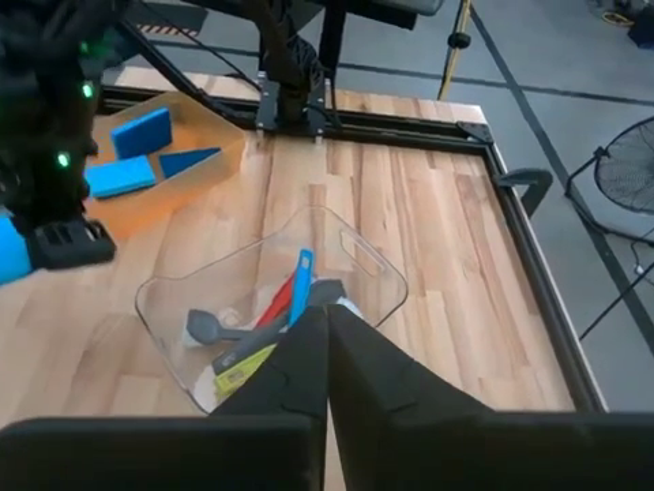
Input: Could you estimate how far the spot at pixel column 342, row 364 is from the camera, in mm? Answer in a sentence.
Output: The estimated depth of the spot at pixel column 342, row 364 from the camera is 83 mm.
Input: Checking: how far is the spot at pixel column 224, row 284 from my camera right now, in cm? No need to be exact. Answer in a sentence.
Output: From the lens, the spot at pixel column 224, row 284 is about 57 cm away.
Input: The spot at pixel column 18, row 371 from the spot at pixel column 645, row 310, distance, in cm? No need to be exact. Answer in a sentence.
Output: Between the spot at pixel column 18, row 371 and the spot at pixel column 645, row 310, the distance is 207 cm.
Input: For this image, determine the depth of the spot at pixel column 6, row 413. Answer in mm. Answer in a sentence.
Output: The estimated depth of the spot at pixel column 6, row 413 from the camera is 419 mm.
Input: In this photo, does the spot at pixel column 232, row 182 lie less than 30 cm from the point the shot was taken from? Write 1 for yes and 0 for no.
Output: 0
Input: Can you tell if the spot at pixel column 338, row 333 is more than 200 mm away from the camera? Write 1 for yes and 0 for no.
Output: 0
